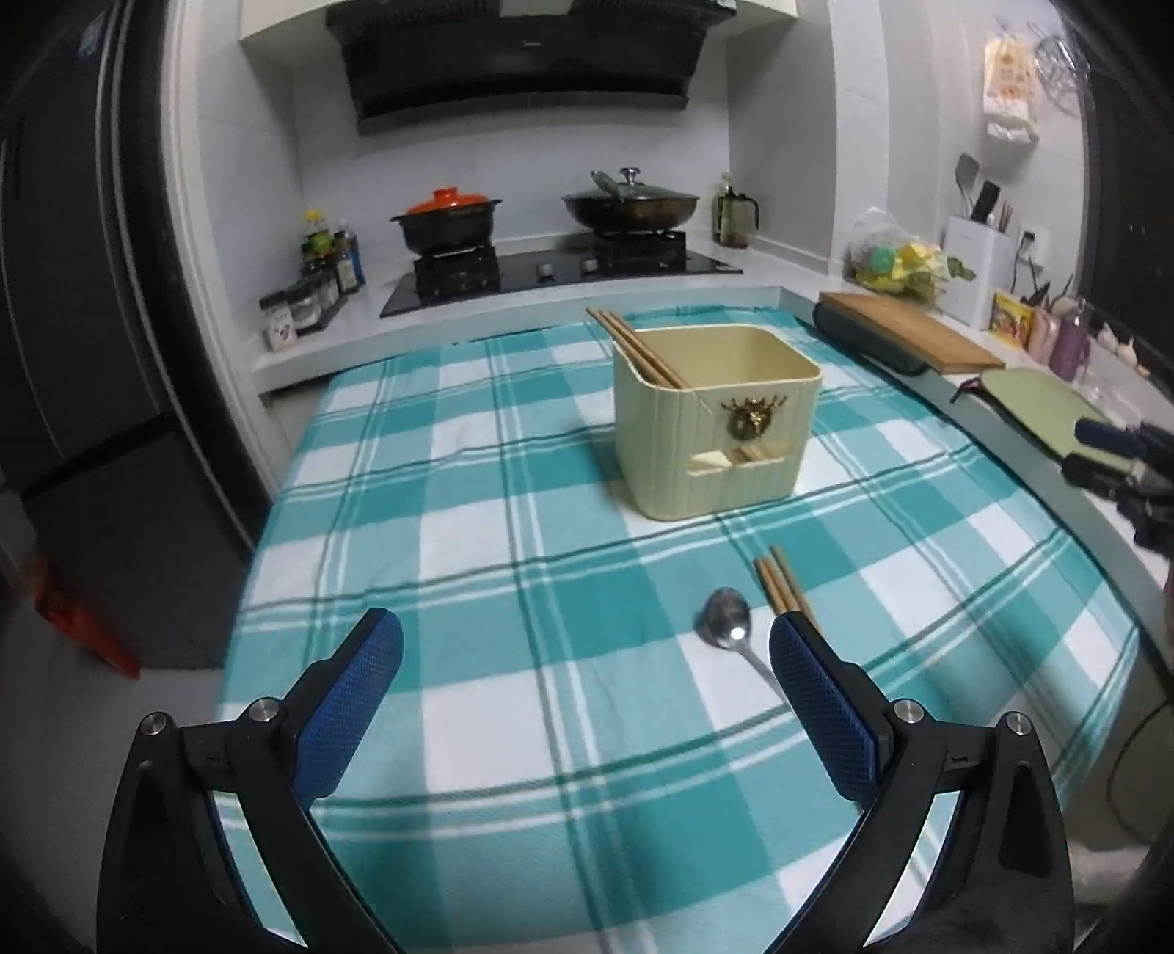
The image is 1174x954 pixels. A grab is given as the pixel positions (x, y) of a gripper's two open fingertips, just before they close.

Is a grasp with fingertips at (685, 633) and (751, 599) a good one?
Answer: Yes

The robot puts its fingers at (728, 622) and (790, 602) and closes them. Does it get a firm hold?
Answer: No

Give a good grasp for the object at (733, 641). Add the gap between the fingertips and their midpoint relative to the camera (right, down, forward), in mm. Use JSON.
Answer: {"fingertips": [[688, 612], [764, 636]], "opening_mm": 56, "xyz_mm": [97, 94, 287]}

